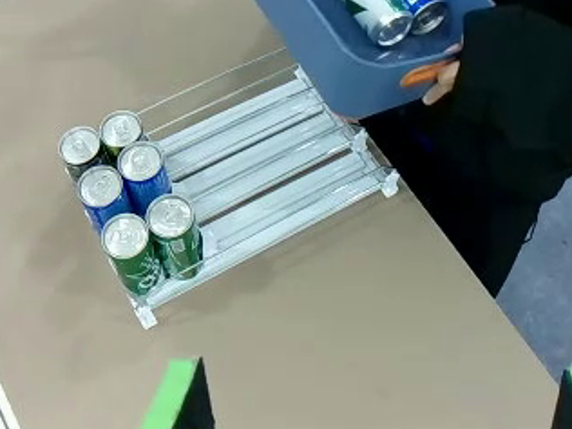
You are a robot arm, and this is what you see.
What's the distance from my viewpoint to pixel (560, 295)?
~175 cm.
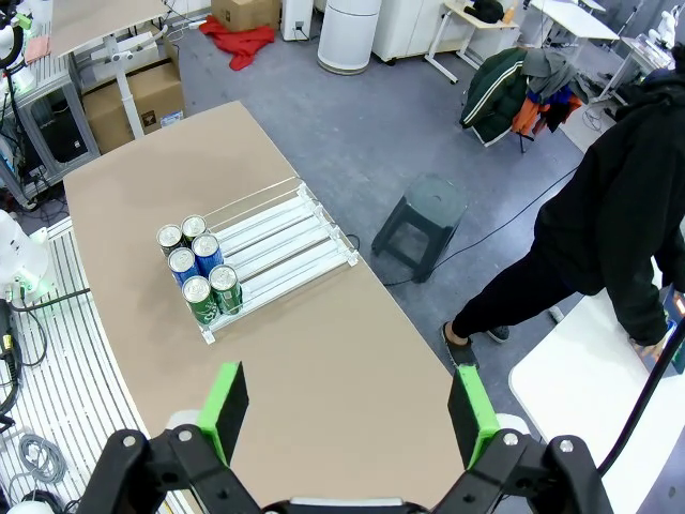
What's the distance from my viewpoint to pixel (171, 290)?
~79 cm.
